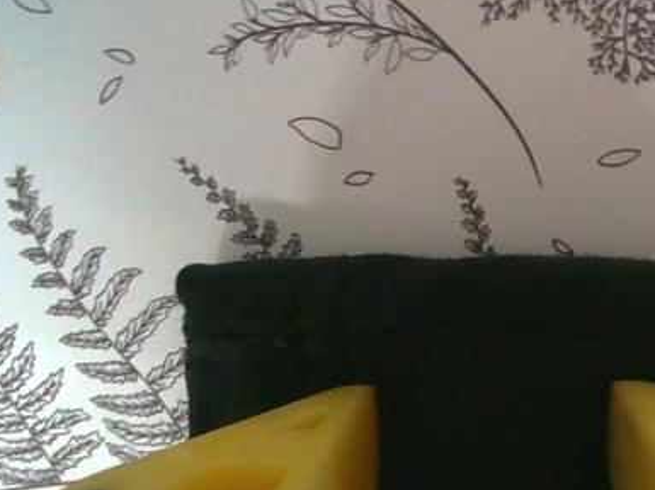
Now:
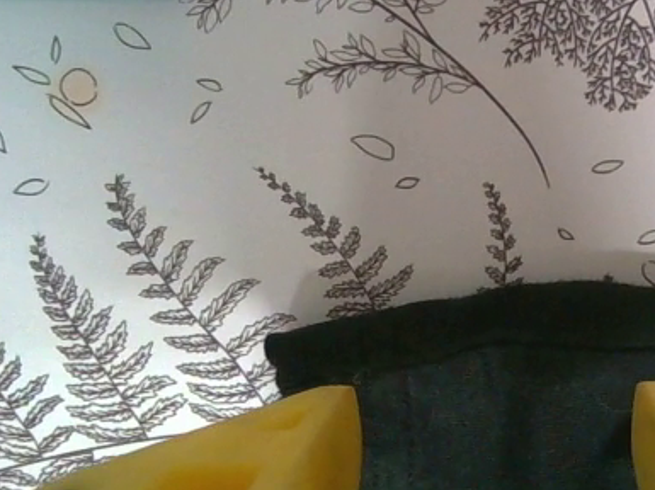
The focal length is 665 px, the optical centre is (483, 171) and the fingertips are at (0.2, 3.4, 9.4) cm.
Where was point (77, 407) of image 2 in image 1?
out of view
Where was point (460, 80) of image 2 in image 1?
[424, 45]
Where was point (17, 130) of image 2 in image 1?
out of view
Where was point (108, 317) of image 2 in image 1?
[13, 337]
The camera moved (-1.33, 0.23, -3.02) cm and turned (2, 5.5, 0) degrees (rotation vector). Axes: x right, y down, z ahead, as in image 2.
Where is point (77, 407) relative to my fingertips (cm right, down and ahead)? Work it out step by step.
In image 1: out of view, so can't triangulate
Depth ≈ 12.9 cm
Right of the camera = (x - centre x) × depth / focal length = (77 - 483) × 12.9 / 665 = -7.9 cm
Down from the camera = (y - centre y) × depth / focal length = (407 - 171) × 12.9 / 665 = 4.6 cm
Offset = (right, down, depth) - fingertips = (-7.9, 4.6, 12.9) - (0.2, 3.4, 9.4) = (-8.1, 1.2, 3.5) cm
Between the fingers? no
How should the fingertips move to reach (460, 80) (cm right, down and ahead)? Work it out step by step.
In image 1: (424, 45)
Lens distortion: small
With the camera's turn undone = (424, 45) rotated by (-2, -5.5, 0) degrees = (359, 67)
Disparity in x = 359 - 460 = -101 px
Pixels from centre = 359 - 483 = -124 px
Depth = (focal length × move right - pixels from centre × move ahead) / disparity = (665 × (-1.33) - (-124) × (-3.02)) / (-101) = (-884.45 - 374.48) / (-101) = -1258.93 / (-101) = 12.5 cm
Right of the camera = (x - centre x) × depth / focal length = (460 - 483) × 12.5 / 665 = -0.4 cm
Down from the camera = (y - centre y) × depth / focal length = (80 - 171) × 12.5 / 665 = -1.7 cm
Offset = (right, down, depth) - fingertips = (-0.4, -1.7, 12.5) - (0.2, 3.4, 9.4) = (-0.6, -5.1, 3.1) cm
Between the fingers? no
